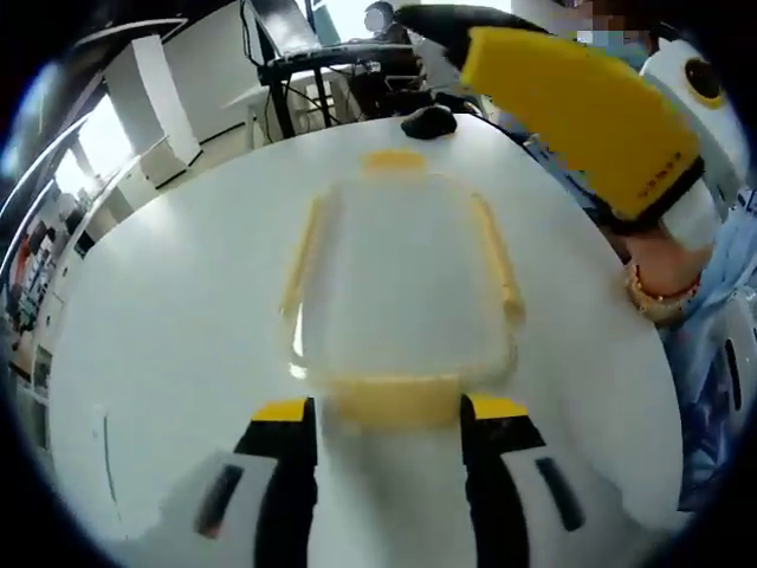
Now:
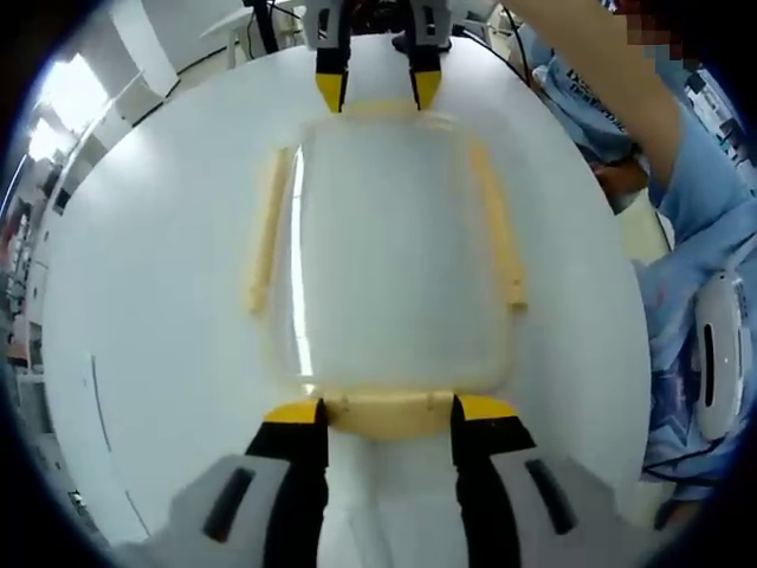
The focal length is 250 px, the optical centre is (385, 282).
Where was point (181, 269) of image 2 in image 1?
[205, 357]
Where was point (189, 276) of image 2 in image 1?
[214, 366]
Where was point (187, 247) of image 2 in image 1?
[211, 337]
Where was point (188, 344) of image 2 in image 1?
[212, 433]
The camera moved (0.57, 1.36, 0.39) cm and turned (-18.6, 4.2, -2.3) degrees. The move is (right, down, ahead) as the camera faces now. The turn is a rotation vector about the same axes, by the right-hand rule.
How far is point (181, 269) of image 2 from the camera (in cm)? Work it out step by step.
Same point in image 1: (205, 357)
Lens distortion: too large to triangulate
Depth by eye: about 14.2 cm
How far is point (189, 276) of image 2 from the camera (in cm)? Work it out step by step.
Same point in image 1: (214, 366)
Lens distortion: too large to triangulate
Depth by eye: about 14.1 cm
